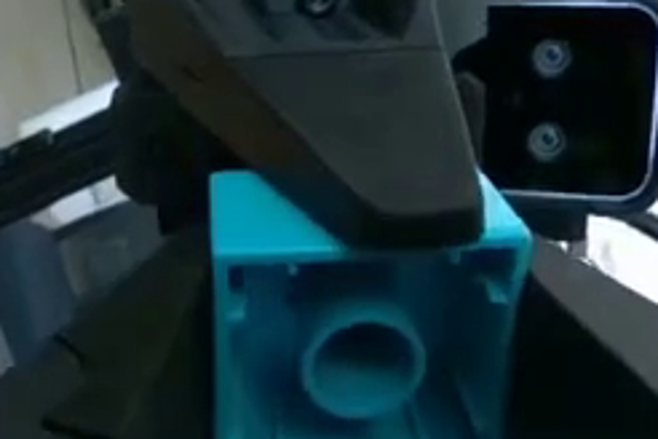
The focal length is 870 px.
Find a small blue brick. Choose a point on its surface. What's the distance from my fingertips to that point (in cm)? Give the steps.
Where the fingertips would meet: at (352, 258), depth ~ 11.0 cm
Small blue brick: at (357, 335), depth ~ 9.1 cm
Ahead = object depth - fingertip depth = 9.1 - 11.0 = -1.9 cm
Right of the fingertips ~ -0.1 cm
Down from the fingertips ~ 0.5 cm
Total distance = sqrt(ahead**2 + right**2 + down**2) = sqrt((-1.9)**2 + (-0.1)**2 + 0.5**2) = 2.0 cm
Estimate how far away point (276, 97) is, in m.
0.100
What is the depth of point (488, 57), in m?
0.184
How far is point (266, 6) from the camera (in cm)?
13.0
